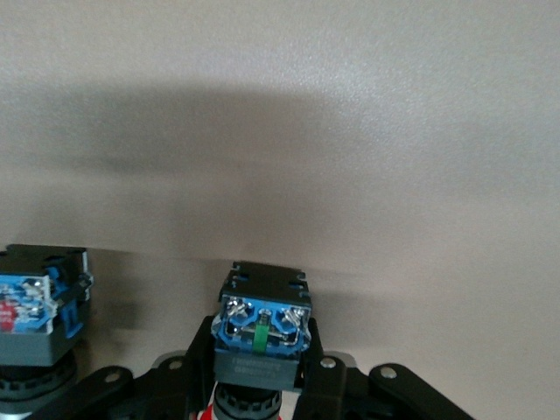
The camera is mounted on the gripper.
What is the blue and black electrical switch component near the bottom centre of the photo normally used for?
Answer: It is normally used to open or close an electrical circuit when its button or switch is operated.
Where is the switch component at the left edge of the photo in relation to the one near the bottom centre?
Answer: To the left of it.
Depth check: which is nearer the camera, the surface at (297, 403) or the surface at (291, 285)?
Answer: the surface at (297, 403)
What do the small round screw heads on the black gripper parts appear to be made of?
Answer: They appear to be made of metal.
